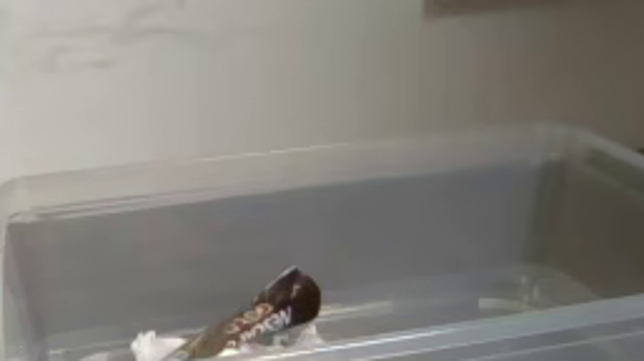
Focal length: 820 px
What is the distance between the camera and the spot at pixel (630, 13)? 710 mm
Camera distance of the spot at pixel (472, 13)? 661 mm
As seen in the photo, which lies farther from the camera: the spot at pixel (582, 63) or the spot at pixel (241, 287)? The spot at pixel (582, 63)
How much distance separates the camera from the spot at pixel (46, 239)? 399 mm
